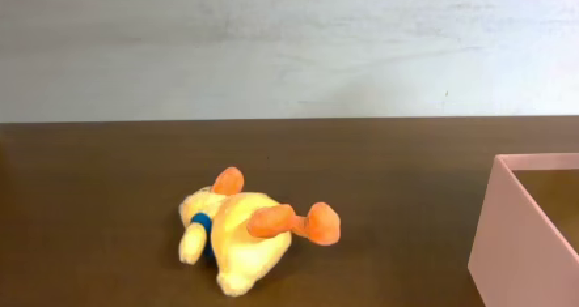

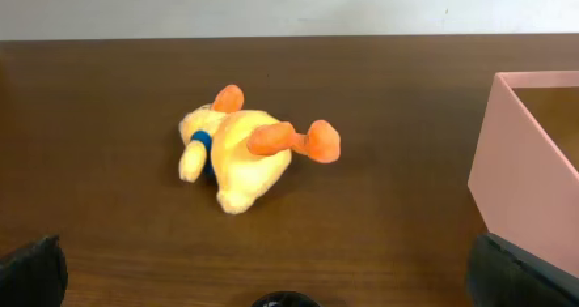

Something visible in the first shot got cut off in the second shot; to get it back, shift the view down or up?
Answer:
up
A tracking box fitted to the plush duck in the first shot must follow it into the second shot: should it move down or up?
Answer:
up
